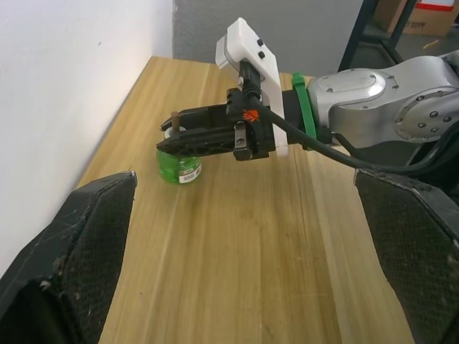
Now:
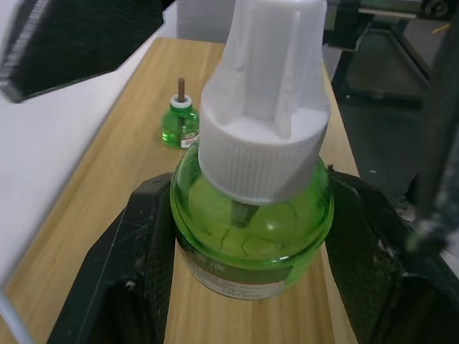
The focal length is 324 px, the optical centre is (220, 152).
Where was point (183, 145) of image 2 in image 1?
[182, 180]
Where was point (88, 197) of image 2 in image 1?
hidden
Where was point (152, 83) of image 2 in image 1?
[148, 108]
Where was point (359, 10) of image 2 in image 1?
moved
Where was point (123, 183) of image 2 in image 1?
hidden
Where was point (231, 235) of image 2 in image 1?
out of view
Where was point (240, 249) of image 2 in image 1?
out of view
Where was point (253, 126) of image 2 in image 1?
out of view
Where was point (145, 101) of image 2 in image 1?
[140, 129]
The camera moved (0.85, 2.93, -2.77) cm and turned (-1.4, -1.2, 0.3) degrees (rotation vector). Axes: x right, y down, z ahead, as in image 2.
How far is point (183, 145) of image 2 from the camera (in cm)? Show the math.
Match in image 1: (182, 180)
Lens distortion: small
Without the rotation = (182, 180) rotated by (1.4, 1.2, -0.3) degrees = (189, 172)
Shift in y = 172 − 145 = 27 px
Pixels from centre = 172 − 152 = 20 px
Depth = (focal length × move down − pixels from centre × move ahead) ÷ shift = (324 × 2.93 − 20 × (-2.77)) ÷ 27 = (949.32 − (-55.4)) ÷ 27 = 1004.72 ÷ 27 = 37.2 cm
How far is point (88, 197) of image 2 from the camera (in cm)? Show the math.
Match in image 1: hidden, so can't triangulate
Depth by eye ≈ 30.2 cm
